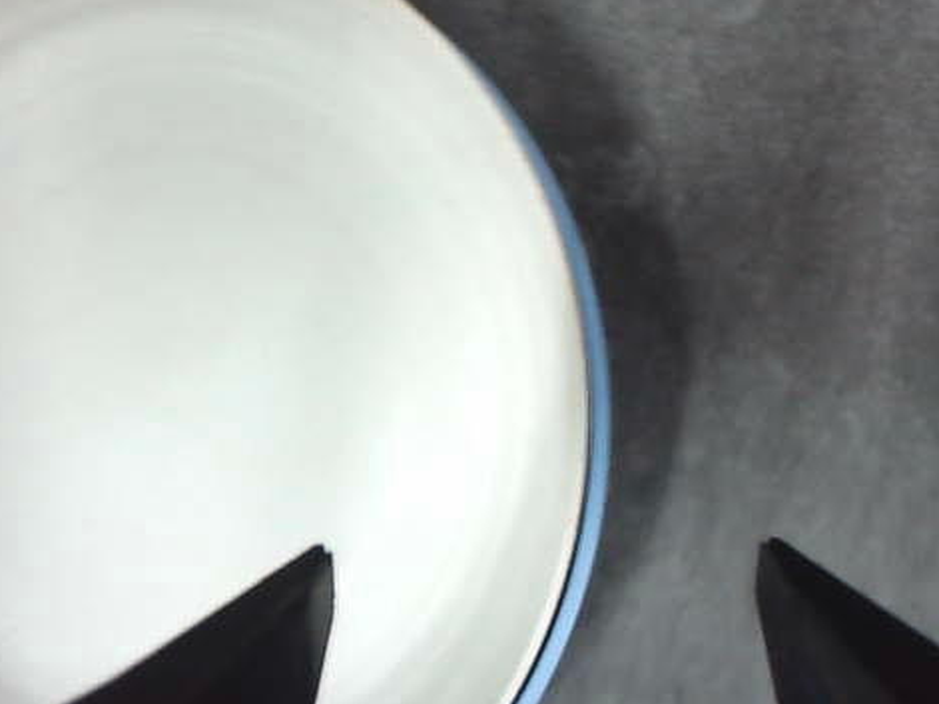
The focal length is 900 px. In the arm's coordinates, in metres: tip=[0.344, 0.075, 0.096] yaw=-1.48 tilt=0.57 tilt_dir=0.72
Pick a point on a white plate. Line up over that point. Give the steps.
White plate: pixel (246, 300)
Going straight down, the gripper lands at: (663, 524)
Error right in the image ≈ -0.098 m
Error up in the image ≈ 0.050 m
Image right, in the arm's axes = (cos(yaw), sin(yaw)) = (cos(-1.48), sin(-1.48)) = (0.091, -0.996)
Image up, in the arm's axes = (-sin(yaw), cos(yaw)) = (0.996, 0.091)
Move = error right × image right + error up × image up = -0.098 × (0.091, -0.996) + 0.050 × (0.996, 0.091) = (0.041, 0.102) m
Goal = tip + move = (0.344, 0.075) + (0.041, 0.102) = (0.385, 0.177) m
Length of the move = √(0.041² + 0.102²) = 0.110 m
Lined up to begin with (within 0.02 m)? 0.110 ≥ 0.02, so no
